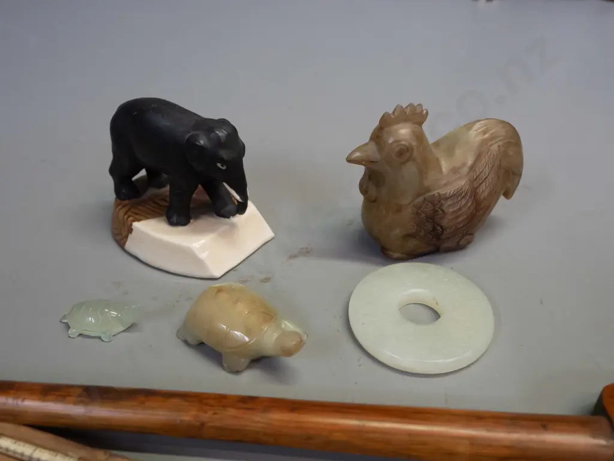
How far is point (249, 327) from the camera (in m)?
0.23
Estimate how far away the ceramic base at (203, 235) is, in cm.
37.4
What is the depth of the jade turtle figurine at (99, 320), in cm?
30.4
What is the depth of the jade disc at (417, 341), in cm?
30.0
